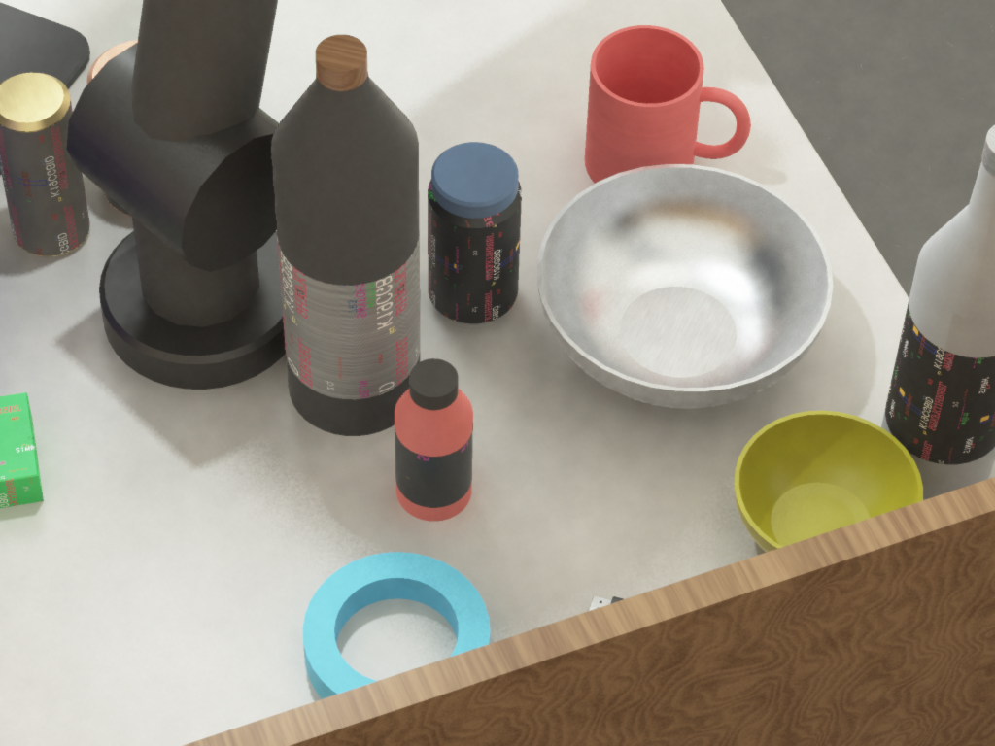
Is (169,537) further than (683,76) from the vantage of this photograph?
No

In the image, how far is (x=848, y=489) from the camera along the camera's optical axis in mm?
1738

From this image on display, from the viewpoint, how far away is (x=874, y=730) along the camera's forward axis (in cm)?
164.4

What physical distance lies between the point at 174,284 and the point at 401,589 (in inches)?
9.89

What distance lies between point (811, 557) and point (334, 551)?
1.204 feet

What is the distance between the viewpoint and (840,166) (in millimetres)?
3068

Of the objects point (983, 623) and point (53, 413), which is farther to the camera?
point (53, 413)

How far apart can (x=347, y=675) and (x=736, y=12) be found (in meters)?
1.748

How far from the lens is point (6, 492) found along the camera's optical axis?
1.712m

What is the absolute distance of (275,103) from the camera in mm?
1946

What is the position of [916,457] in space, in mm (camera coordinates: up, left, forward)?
(-54, -267, 1714)

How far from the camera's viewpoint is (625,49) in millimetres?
1875

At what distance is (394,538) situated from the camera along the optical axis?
1715mm

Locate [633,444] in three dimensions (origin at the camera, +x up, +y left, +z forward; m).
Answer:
(-0.047, -0.089, 1.764)

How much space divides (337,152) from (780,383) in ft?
1.272

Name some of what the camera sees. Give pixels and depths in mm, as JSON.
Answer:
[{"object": "mug", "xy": [651, 79], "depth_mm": 1901}, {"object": "can", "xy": [41, 166], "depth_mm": 1776}]

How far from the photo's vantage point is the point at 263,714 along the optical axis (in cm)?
163.5

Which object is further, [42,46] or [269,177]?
[42,46]
